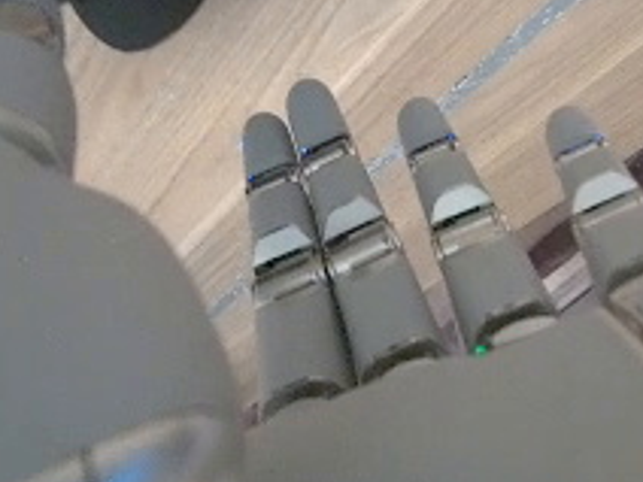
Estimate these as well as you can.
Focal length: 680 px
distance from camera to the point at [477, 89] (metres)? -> 0.36 metres
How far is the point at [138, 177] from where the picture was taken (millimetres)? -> 326 millimetres
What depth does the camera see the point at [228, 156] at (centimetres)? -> 34 centimetres
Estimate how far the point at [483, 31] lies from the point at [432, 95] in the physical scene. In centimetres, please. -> 5 centimetres
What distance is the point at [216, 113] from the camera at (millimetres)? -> 302 millimetres
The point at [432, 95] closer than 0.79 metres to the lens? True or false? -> true
